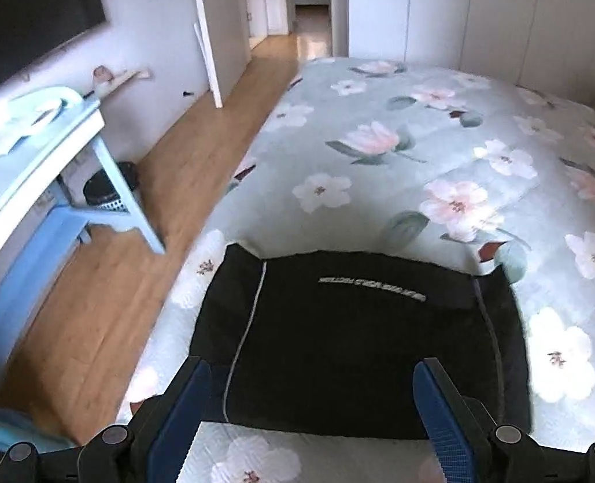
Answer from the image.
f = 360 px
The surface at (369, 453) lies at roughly 17.8 inches from the camera.
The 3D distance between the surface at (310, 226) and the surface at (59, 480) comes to 28.6 inches.
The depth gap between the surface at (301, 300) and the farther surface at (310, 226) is 8.8 inches.
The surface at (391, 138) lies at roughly 39.2 inches from the camera.
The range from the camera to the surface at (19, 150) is 31.3 inches.
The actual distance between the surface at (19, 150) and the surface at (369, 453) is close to 45.4 inches.
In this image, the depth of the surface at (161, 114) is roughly 85.0 inches.
